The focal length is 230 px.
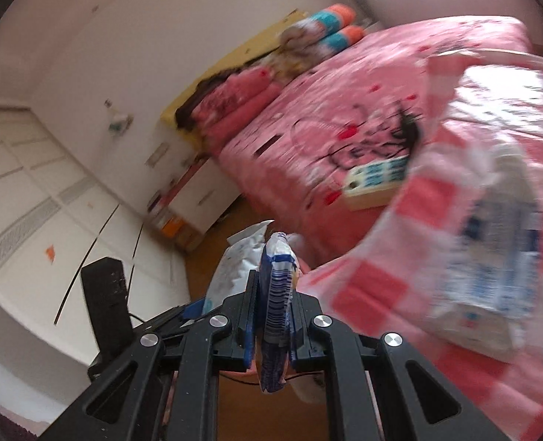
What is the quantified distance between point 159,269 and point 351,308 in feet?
5.308

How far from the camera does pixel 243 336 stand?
0.237 ft

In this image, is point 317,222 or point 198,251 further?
point 198,251

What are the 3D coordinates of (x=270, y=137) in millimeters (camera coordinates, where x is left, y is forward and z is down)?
(4, 959, -364)

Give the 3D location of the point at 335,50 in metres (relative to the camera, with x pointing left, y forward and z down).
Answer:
(-0.502, 1.380, -1.344)

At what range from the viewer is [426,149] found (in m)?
0.217

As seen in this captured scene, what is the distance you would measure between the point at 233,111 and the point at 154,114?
0.858 meters

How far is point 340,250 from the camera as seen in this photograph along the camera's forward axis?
1.406ft

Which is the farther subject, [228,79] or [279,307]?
[228,79]

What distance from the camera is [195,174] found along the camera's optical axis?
5.367 ft

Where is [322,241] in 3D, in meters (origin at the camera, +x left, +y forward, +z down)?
(-0.110, 0.485, 0.046)

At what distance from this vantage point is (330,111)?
74.1cm

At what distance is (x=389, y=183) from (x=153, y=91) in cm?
208.6

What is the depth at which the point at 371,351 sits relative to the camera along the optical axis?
0.209ft

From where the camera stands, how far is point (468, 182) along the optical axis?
0.519ft

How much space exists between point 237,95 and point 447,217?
1.505 m

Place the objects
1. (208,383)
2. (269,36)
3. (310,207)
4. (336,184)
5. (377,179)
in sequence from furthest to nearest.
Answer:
(269,36), (310,207), (336,184), (377,179), (208,383)

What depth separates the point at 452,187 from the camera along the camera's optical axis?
0.561 ft

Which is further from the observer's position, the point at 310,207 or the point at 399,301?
the point at 310,207

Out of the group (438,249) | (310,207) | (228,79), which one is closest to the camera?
(438,249)

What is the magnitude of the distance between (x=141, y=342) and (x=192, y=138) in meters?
1.939

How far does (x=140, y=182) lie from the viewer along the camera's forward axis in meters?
1.834

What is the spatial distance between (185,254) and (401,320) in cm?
202.5
